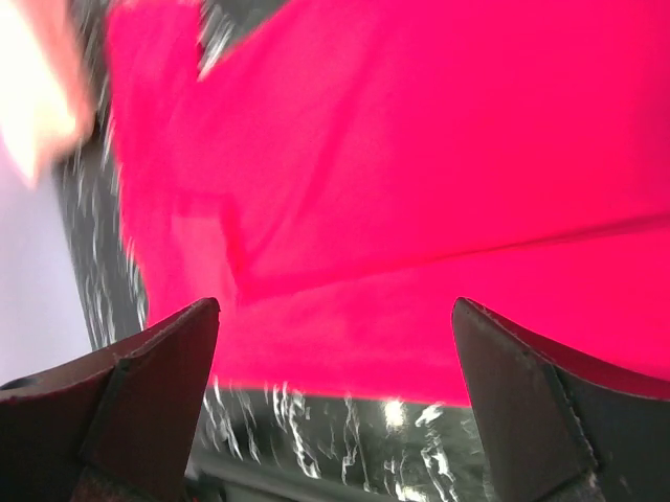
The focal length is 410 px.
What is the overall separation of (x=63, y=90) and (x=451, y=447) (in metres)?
0.64

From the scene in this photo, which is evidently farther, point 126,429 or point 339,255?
point 339,255

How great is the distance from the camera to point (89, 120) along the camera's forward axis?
58.1 cm

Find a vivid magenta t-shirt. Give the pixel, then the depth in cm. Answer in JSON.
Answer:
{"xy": [419, 157], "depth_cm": 28.1}

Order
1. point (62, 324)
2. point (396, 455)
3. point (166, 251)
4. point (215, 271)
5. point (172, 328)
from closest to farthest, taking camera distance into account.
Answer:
point (172, 328)
point (396, 455)
point (215, 271)
point (166, 251)
point (62, 324)

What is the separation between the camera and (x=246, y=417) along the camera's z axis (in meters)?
0.46

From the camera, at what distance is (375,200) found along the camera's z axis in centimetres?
30.8

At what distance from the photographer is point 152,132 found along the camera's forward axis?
493 millimetres

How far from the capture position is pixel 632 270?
0.21 metres

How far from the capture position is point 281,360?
1.314 feet

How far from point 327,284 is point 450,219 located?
4.88 inches

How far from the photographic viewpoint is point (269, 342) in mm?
405

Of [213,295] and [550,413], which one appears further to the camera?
[213,295]

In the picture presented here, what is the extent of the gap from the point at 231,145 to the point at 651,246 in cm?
34.5

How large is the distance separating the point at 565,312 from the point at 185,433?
8.37 inches

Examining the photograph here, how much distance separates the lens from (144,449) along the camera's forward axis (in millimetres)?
93

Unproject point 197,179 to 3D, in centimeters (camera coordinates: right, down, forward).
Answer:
(-15.5, -8.3, 44.6)

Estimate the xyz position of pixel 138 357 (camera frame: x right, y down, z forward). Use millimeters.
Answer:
(-45, 23, 92)
